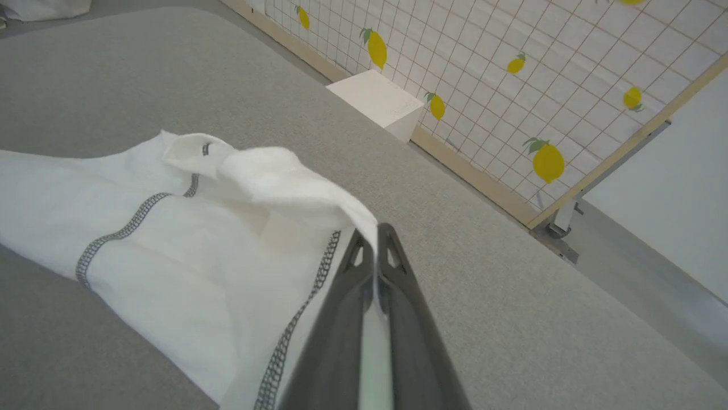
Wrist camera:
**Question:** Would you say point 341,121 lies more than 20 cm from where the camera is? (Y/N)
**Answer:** Y

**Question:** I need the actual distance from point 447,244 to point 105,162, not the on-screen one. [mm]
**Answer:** 336 mm

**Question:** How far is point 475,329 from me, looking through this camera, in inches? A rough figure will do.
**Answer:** 9 in

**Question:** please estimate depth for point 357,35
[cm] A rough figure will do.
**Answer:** 89 cm

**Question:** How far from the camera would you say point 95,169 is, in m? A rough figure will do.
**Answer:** 0.24 m

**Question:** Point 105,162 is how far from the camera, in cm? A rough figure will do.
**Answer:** 25 cm

